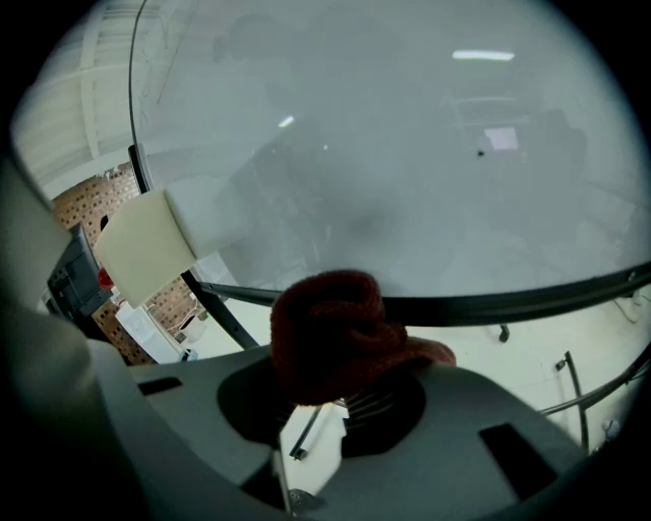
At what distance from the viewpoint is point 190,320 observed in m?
1.510

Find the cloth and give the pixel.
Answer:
(333, 329)

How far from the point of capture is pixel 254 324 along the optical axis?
155.7 centimetres

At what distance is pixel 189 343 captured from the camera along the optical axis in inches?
56.43

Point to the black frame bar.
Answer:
[478,302]
